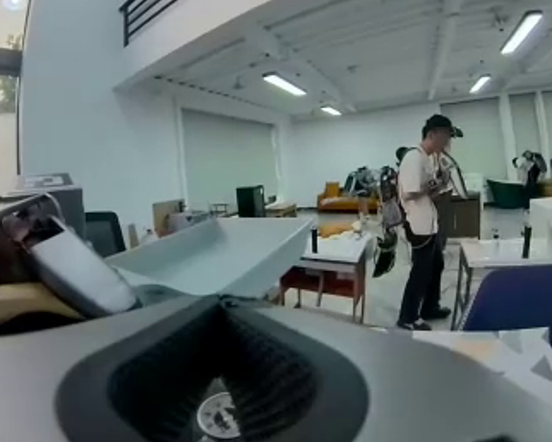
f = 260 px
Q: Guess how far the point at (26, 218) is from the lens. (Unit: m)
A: The camera is 0.137 m from the point at (26, 218).
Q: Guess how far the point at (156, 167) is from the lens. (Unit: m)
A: The camera is 3.432 m from the point at (156, 167).
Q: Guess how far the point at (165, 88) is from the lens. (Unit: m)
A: The camera is 3.351 m from the point at (165, 88).
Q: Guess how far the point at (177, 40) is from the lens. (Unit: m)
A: The camera is 2.030 m from the point at (177, 40).
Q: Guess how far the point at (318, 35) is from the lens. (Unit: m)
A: The camera is 2.618 m from the point at (318, 35).
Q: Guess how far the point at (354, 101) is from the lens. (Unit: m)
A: The camera is 5.395 m from the point at (354, 101).
